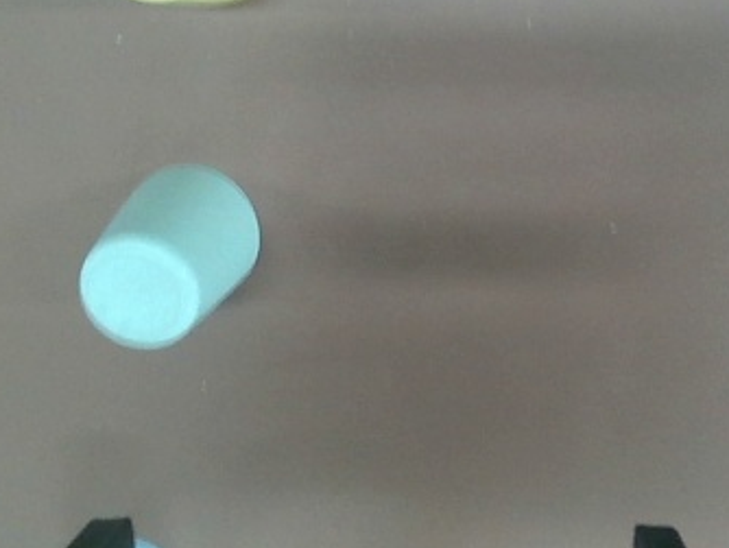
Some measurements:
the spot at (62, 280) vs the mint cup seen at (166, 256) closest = mint cup seen at (166, 256)
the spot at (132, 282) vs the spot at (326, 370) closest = spot at (132, 282)
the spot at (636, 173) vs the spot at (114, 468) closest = spot at (636, 173)
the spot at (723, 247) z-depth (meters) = 0.444
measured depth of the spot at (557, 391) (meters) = 0.493
